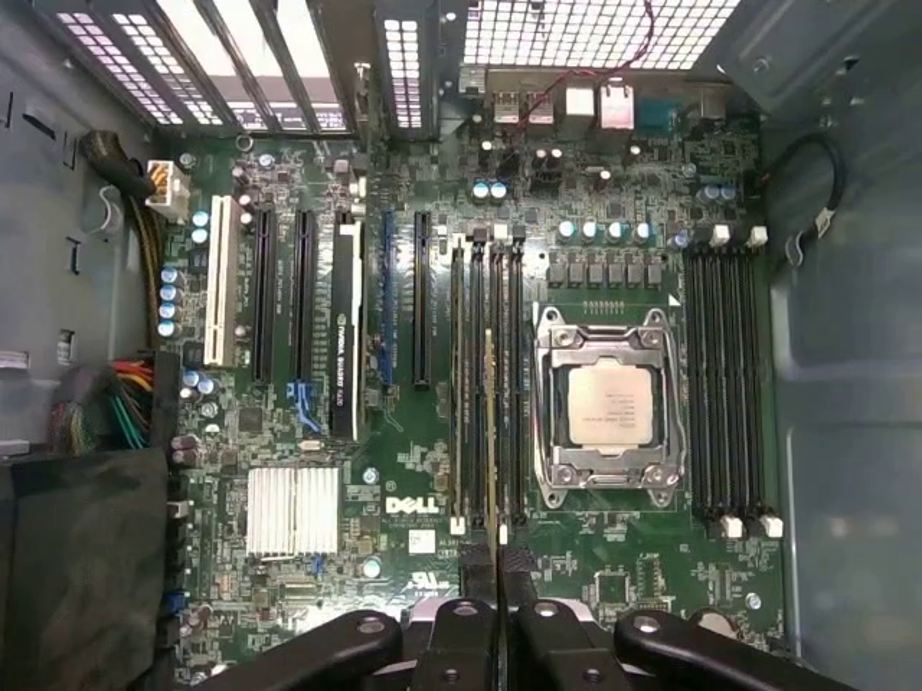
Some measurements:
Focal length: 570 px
Quick check: the processor wider than 80 millimetres? No
Tell me the distance from the camera to the processor. About 289 millimetres
The black memory sockets — depth? About 293 millimetres
How distant is the black memory sockets near (515,373) from the processor near (605,403)? About 48 millimetres
